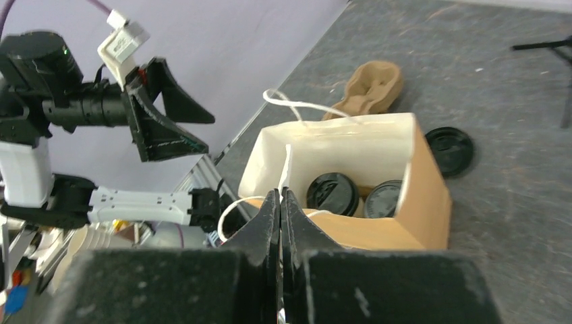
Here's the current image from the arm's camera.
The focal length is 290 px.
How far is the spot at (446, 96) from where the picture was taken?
0.578 meters
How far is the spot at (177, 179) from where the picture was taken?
0.969 meters
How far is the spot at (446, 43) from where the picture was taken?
0.632 meters
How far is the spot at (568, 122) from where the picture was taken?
0.446 meters
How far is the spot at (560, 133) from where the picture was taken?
0.446 meters
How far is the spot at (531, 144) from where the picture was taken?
0.461 meters
